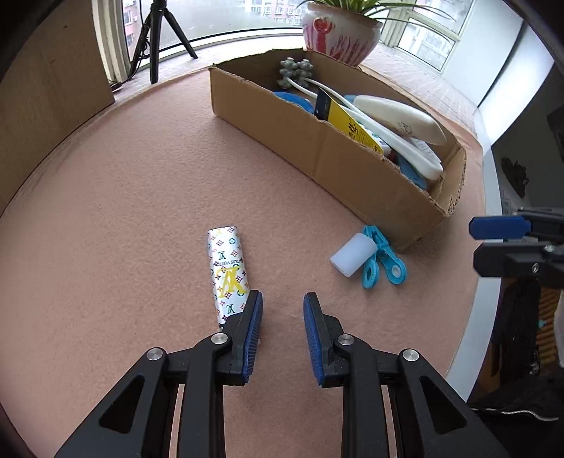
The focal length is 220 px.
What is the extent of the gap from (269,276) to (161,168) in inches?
5.77

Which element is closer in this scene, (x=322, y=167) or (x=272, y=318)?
(x=272, y=318)

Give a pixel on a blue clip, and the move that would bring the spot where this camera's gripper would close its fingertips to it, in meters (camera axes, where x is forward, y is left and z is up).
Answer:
(395, 262), offset (0.019, -0.086, 0.018)

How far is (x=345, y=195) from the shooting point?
0.166 metres

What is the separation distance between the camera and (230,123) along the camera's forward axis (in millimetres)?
214

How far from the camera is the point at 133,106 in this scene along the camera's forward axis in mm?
225

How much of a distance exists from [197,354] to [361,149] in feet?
0.453

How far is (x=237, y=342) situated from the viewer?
0.072 meters

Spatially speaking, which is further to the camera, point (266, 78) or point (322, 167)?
point (266, 78)

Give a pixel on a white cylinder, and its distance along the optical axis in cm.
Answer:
(353, 255), 14.6 cm

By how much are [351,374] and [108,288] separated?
0.564 ft

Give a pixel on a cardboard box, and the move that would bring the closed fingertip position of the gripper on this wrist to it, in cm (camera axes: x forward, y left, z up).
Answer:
(317, 151), offset (2.2, -2.6, 10.2)

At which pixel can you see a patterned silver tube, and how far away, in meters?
[227,271], 0.131 meters

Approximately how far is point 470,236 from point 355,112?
0.668ft

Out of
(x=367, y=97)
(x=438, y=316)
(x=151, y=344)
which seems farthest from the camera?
(x=367, y=97)

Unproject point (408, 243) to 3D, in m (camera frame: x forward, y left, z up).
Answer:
(0.151, -0.098, -0.003)

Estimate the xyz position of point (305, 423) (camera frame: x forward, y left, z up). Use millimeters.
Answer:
(105, -15, -122)

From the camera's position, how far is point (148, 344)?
0.377 feet

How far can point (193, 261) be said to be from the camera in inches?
5.73

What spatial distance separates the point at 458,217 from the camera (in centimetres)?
20.5

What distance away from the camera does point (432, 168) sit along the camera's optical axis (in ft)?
0.483

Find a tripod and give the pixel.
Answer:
(154,44)
